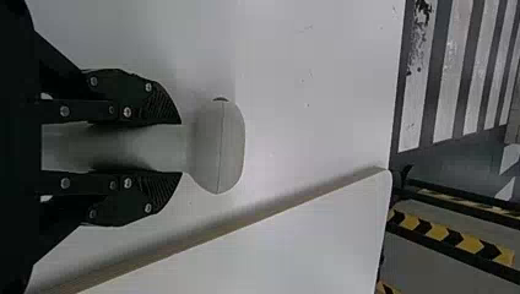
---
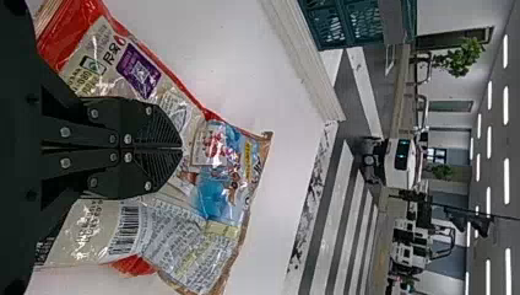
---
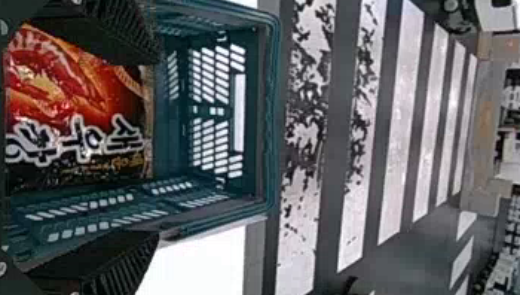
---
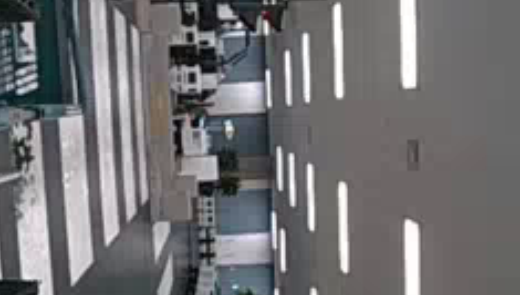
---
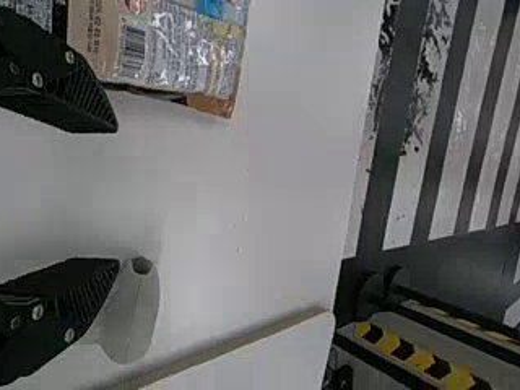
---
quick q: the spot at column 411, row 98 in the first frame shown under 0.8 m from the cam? nope
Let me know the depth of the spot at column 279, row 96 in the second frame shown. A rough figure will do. ~0.4 m
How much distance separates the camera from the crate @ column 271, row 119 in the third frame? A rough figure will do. ~0.3 m
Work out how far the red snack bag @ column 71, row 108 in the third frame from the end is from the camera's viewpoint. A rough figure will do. ~0.3 m
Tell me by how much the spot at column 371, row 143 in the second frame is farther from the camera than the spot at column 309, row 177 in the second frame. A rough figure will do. ~3.9 m
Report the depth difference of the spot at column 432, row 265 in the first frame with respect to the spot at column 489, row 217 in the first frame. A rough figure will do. ~0.3 m
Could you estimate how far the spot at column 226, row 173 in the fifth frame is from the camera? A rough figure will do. ~0.4 m
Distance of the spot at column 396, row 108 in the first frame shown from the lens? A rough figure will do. ~1.9 m
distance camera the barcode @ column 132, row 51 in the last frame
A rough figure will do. ~0.2 m
